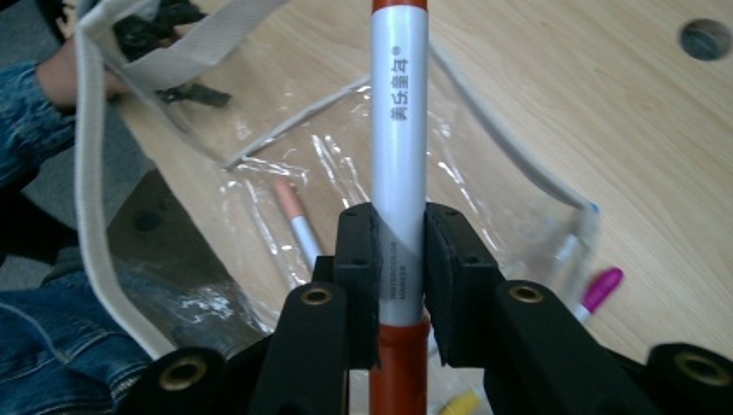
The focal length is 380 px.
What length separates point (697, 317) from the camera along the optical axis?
315 millimetres

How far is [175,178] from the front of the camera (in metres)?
0.39

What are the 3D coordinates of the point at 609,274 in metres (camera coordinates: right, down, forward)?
(0.209, 0.057, 0.321)

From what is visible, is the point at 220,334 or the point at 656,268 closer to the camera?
the point at 656,268

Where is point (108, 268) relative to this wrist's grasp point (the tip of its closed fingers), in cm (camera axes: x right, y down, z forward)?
(-12.5, 2.1, 5.5)

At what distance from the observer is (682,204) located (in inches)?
13.33

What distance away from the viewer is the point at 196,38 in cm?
24.2

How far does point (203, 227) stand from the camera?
376 mm

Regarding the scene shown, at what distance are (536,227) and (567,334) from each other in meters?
0.31

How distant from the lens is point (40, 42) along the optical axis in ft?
4.20

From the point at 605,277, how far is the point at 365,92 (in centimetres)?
28.5

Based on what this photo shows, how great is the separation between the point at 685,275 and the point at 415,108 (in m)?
0.35

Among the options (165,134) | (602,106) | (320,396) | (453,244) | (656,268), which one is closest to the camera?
(320,396)

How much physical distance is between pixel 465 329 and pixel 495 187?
300 mm

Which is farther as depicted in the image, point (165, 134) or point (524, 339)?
point (165, 134)

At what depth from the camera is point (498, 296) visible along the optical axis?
0.07 metres

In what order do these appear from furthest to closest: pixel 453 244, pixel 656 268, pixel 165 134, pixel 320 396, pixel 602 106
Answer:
pixel 165 134
pixel 602 106
pixel 656 268
pixel 453 244
pixel 320 396

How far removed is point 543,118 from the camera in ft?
1.22

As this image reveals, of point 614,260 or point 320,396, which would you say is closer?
point 320,396

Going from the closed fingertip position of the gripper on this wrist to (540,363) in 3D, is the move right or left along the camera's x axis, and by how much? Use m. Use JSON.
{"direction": "right", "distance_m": 0.017}

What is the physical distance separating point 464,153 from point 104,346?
0.35 metres

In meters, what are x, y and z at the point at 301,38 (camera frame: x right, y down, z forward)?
(-0.072, -0.190, 0.423)

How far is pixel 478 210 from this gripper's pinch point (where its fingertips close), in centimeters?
26.1

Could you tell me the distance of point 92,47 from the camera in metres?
0.18

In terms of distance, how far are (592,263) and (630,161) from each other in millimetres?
107

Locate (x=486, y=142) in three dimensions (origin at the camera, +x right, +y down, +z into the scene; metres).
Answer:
(0.119, -0.064, 0.371)

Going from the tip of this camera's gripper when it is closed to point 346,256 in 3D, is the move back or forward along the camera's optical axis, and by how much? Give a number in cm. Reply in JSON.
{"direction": "back", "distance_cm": 3.1}
